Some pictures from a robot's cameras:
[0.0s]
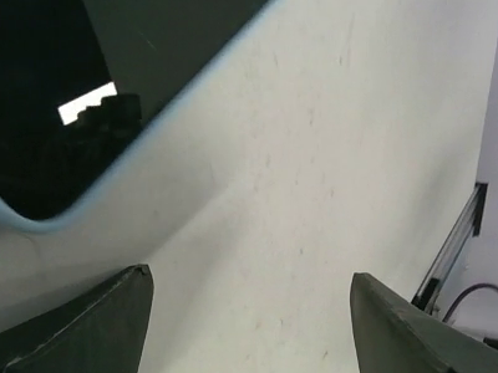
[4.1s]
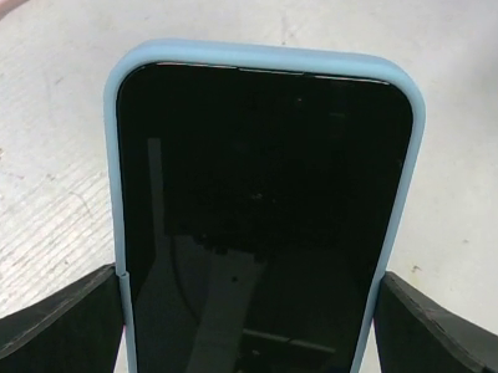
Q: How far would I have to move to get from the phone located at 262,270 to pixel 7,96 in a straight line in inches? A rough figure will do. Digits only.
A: 9
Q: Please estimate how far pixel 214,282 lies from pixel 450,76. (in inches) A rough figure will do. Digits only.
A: 12
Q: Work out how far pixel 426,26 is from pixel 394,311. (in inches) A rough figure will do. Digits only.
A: 12
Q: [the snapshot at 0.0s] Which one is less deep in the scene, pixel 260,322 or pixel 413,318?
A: pixel 413,318
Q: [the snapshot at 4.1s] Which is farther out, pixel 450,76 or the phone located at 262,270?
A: pixel 450,76
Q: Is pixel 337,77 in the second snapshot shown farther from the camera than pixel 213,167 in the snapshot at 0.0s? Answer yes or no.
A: no
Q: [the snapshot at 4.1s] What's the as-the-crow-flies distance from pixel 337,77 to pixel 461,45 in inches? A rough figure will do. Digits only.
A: 12
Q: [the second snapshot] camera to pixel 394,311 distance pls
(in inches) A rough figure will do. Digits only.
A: 5
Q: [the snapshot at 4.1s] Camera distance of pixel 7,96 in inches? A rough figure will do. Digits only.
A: 12
